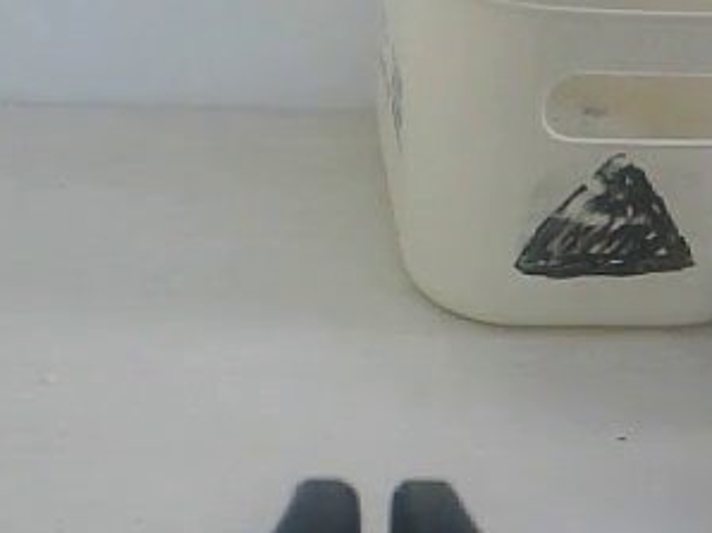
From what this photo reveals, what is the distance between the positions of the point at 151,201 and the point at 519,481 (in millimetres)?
256

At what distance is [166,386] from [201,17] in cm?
27.1

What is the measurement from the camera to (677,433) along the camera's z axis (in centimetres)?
44.1

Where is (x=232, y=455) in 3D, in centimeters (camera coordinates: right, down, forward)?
(-4.4, 6.7, 41.9)

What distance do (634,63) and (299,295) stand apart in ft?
0.579

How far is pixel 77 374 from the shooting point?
457mm

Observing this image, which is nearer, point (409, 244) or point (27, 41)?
point (409, 244)

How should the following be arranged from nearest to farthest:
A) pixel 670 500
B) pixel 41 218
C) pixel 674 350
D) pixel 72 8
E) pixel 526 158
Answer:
pixel 670 500, pixel 526 158, pixel 674 350, pixel 41 218, pixel 72 8

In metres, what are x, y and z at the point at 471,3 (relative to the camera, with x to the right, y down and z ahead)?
(0.041, -0.093, 0.419)

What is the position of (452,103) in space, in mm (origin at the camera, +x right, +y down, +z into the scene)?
(37, -62, 449)

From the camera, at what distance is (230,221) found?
0.570 m

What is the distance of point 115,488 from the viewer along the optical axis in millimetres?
401

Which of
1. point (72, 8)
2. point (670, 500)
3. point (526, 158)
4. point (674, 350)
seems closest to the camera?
point (670, 500)

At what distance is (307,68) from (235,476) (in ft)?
1.063

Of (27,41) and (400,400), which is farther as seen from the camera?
(27,41)

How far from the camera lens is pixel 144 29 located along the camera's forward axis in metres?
0.655

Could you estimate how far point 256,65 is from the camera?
671 millimetres

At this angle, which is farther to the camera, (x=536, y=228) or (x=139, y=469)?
(x=536, y=228)

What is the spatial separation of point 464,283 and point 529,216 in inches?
1.76

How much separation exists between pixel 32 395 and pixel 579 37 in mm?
240

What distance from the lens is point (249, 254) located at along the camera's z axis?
1.784 feet

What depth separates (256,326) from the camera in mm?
493

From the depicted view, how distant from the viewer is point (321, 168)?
62.7cm
